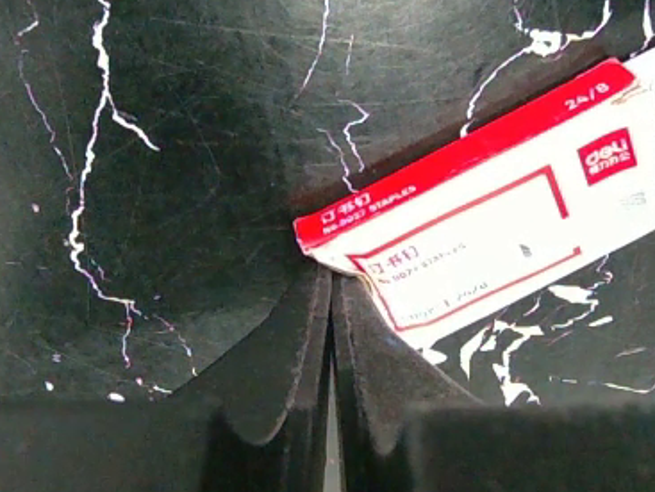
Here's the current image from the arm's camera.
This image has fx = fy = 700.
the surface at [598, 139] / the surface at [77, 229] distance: 10 centimetres
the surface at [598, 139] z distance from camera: 12 centimetres
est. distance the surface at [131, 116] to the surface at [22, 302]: 5 centimetres
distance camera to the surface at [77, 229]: 13 centimetres
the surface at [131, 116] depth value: 12 centimetres
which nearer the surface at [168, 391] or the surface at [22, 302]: the surface at [22, 302]
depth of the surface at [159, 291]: 14 centimetres
